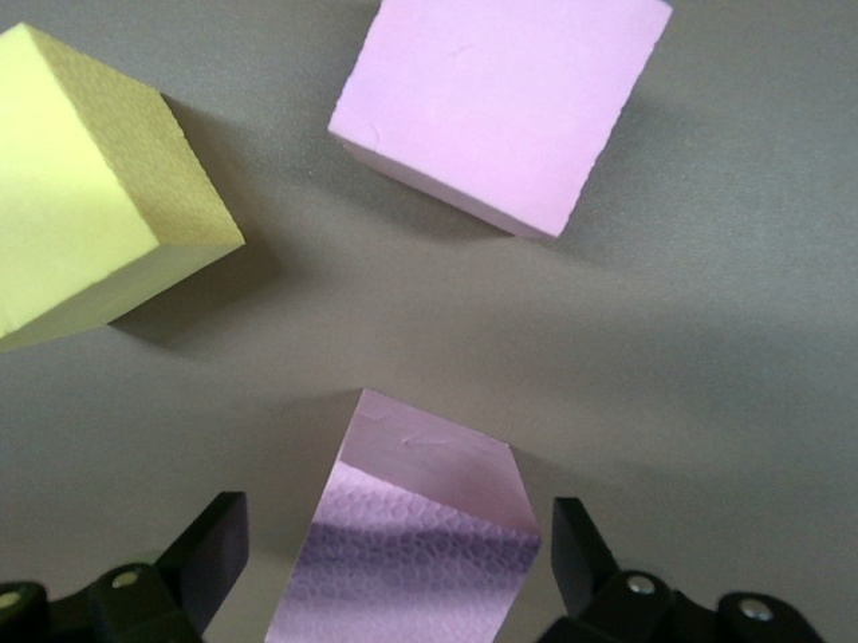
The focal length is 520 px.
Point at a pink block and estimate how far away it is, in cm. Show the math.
Position in the image: (418, 552)
Edges: (315, 515), (516, 594)
Apparent size = √((516 - 315)² + (594 - 515)²) = 216 px
Real size ≈ 5.7 cm
Depth = focal length × real size / apparent size = 520 × 5.7 / 216 = 13.7 cm
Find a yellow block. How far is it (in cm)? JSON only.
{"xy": [114, 213], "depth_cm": 12.8}
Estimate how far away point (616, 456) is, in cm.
20.1
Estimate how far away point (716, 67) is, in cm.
17.7
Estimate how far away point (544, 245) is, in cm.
18.7
